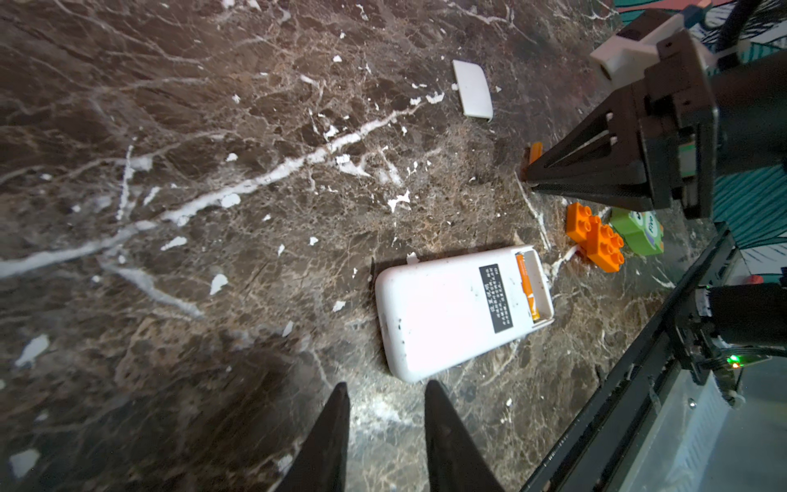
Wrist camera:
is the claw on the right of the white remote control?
no

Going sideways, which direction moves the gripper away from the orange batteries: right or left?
left

